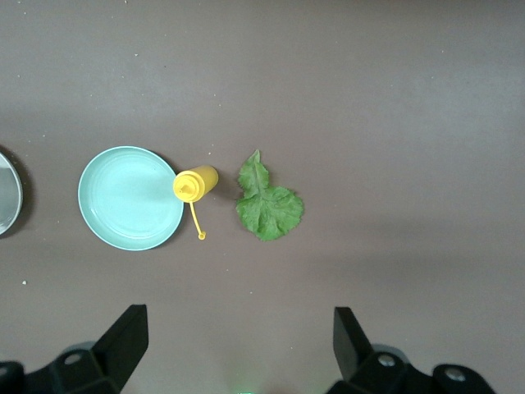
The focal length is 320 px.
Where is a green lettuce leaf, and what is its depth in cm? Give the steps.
Location: (271, 211)
Edge pixels: (239, 174), (288, 231)
Apparent size = sqrt((288 - 239)^2 + (231 - 174)^2) = 75 px
Real size ≈ 14.3 cm
Depth = focal length * real size / apparent size = 320 * 14.3 / 75 = 61.0 cm
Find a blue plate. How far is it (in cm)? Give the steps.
Location: (132, 208)
Edge pixels: (115, 148), (144, 250)
Apparent size = sqrt((144 - 115)^2 + (250 - 148)^2) = 106 px
Real size ≈ 19.8 cm
Depth = focal length * real size / apparent size = 320 * 19.8 / 106 = 59.8 cm
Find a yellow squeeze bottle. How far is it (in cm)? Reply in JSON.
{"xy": [192, 184], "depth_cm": 45.3}
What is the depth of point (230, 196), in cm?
61.1
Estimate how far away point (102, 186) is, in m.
0.600
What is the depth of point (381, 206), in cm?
60.9
